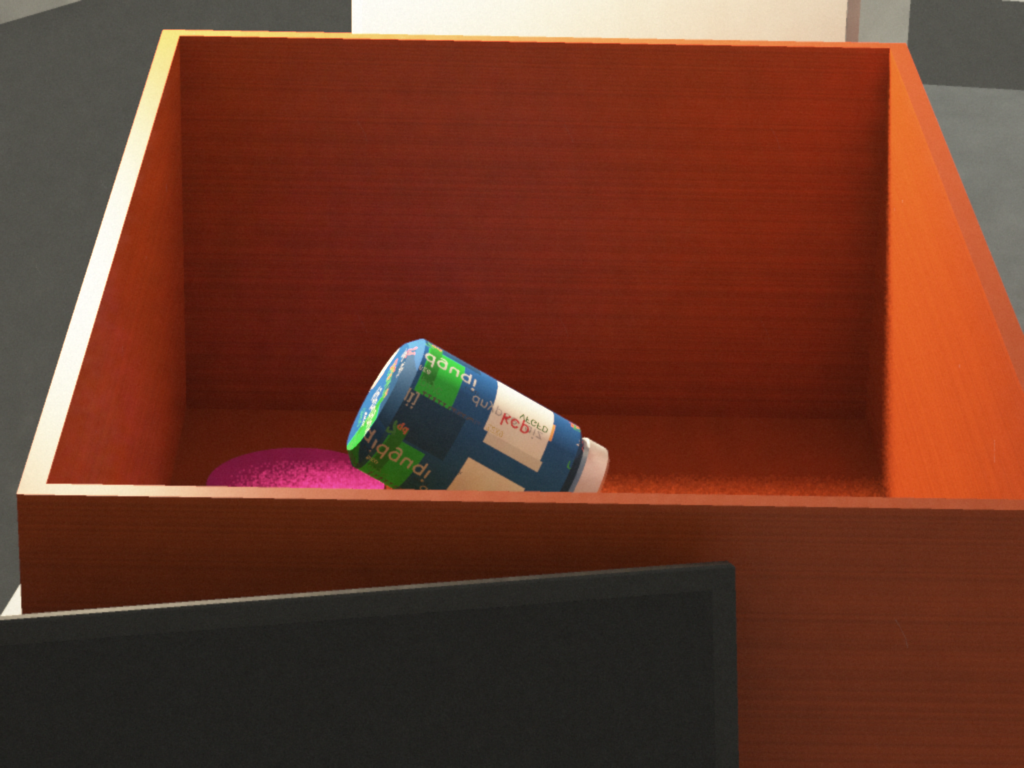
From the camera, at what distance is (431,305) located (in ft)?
5.999

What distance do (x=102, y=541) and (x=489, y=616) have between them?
15.4 cm

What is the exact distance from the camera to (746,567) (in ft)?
4.057

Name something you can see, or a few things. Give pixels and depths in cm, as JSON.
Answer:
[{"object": "jar", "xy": [466, 432], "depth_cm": 162.3}]

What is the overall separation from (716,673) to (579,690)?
0.169 feet

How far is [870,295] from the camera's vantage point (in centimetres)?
182.8

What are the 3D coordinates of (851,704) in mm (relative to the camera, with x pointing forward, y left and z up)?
(1259, -129, -122)

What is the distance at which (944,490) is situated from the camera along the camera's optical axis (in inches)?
60.89

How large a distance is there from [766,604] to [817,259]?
60.1cm

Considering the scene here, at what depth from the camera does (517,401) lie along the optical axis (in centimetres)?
164.5

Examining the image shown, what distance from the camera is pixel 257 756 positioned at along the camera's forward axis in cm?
117.4

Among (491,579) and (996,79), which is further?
(996,79)

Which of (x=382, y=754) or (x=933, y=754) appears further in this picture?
(x=933, y=754)

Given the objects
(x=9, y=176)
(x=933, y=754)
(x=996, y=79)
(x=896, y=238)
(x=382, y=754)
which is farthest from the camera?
(x=996, y=79)

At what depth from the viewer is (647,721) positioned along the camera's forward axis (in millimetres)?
1203

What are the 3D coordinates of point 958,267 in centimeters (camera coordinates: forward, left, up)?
(151.4, -20.5, 5.3)

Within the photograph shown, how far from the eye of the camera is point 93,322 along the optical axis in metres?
1.383

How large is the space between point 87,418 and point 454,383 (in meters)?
0.302
